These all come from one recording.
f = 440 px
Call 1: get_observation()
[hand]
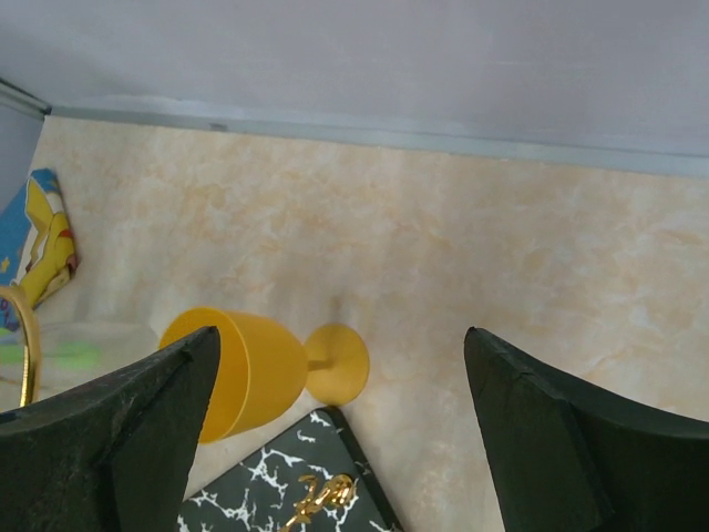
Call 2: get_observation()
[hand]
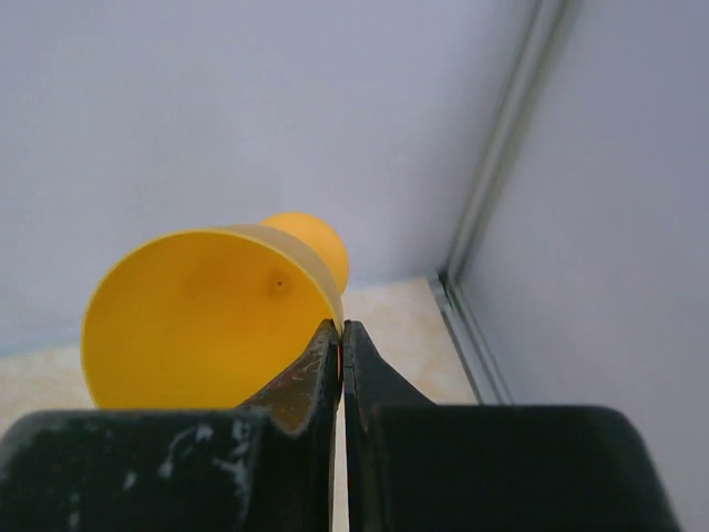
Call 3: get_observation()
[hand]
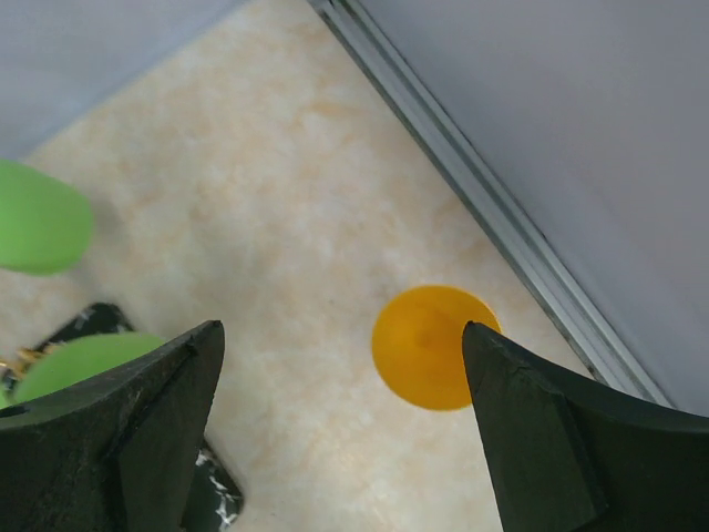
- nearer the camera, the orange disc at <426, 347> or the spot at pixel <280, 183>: The orange disc at <426, 347>
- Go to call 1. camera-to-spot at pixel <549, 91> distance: 302 mm
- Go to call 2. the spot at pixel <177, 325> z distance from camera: 171 mm
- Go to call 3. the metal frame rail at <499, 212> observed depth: 459 mm
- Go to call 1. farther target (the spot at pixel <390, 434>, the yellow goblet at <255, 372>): The spot at pixel <390, 434>
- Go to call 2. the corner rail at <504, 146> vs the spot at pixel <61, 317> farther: The spot at pixel <61, 317>
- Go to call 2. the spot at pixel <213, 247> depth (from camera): 176 mm
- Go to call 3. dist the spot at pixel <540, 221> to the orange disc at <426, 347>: 249 mm
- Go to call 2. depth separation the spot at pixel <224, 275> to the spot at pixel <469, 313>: 459 mm
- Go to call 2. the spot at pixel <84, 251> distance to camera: 491 mm
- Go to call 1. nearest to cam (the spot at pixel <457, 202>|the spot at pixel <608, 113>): The spot at pixel <608, 113>
